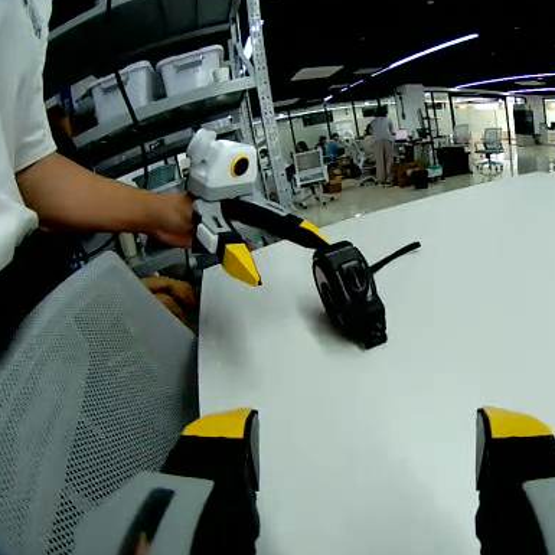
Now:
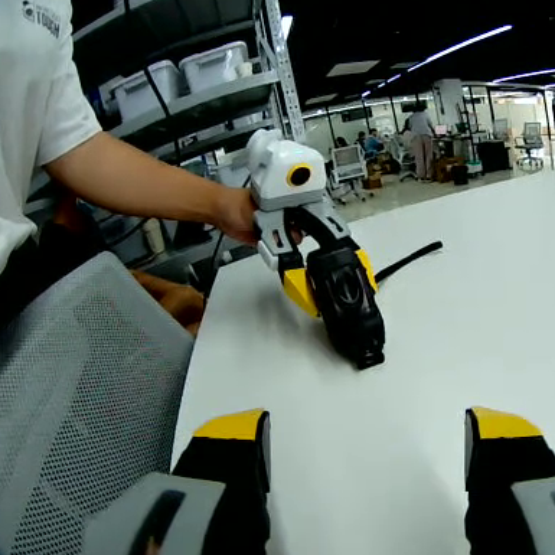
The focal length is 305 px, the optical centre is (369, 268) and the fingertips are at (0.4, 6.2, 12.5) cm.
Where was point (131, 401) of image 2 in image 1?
[143, 401]
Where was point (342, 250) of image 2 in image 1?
[347, 247]
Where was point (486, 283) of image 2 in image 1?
[463, 278]
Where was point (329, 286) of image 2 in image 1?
[340, 276]
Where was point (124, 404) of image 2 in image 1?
[136, 404]
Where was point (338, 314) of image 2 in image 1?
[347, 302]
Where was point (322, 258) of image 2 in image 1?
[331, 254]
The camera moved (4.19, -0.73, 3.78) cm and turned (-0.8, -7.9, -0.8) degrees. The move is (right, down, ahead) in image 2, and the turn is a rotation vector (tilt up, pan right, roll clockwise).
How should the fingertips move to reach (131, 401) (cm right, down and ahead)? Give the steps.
Same point in image 1: (143, 401)
Lens distortion: too large to triangulate
Depth by eye ≈ 19.5 cm
Right of the camera ≈ -21.6 cm
Down from the camera ≈ 12.2 cm
From the fingertips = (right, down, depth) − fingertips = (-21.6, 12.2, 19.5) − (0.4, 6.2, 12.5) = (-22.0, 6.0, 7.0) cm
Between the fingers? no
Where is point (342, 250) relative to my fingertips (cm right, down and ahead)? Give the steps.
Same point in image 1: (347, 247)
Lens distortion: small
With the camera's turn undone = (347, 247) rotated by (0.8, 7.9, 0.8) degrees = (389, 243)
Disparity in x = 389 − 342 = 47 px
Pixels from centre = 389 − 369 = 20 px
Depth = (focal length × move right − pixels from centre × move ahead) / disparity = (305 × 4.19 − 20 × 3.78) / 47 = (1277.95 − 75.6) / 47 = 1202.35 / 47 = 25.6 cm
Right of the camera = (x − centre x) × depth / focal length = (342 − 369) × 25.6 / 305 = -2.3 cm
Down from the camera = (y − centre y) × depth / focal length = (250 − 268) × 25.6 / 305 = -1.5 cm
From the fingertips = (right, down, depth) − fingertips = (-2.3, -1.5, 25.6) − (0.4, 6.2, 12.5) = (-2.7, -7.7, 13.1) cm
Between the fingers? no
